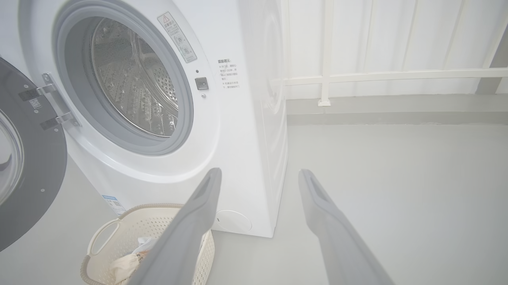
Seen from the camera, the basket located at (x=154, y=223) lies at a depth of 57.5 cm.
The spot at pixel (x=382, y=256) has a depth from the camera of 45.7 cm.
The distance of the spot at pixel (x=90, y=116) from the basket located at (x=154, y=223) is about 34.0 cm.
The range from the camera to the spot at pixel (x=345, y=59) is 99.7 cm.
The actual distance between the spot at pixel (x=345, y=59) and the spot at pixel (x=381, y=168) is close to 59.2 cm.
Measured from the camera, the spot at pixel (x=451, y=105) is 91.6 cm away.
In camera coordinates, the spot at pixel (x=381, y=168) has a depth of 71.9 cm.
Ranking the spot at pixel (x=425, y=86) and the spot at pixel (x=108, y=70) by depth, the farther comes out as the spot at pixel (x=425, y=86).
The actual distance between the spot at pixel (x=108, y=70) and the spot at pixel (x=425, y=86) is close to 140.3 cm.
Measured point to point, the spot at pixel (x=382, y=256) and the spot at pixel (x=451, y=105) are 92.7 cm apart.
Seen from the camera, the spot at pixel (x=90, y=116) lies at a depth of 45.7 cm.
